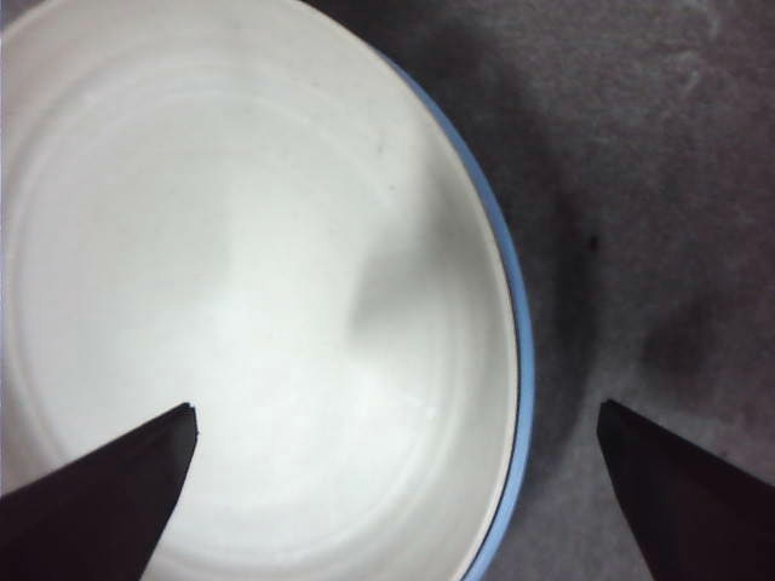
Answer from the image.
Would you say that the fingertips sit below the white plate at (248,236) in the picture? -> Yes.
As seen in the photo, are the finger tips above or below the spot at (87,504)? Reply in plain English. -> In the photo, the finger tips are above the spot at (87,504).
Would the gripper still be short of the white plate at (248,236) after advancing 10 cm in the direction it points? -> No
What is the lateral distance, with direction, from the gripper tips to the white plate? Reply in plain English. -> It's 5 cm left.
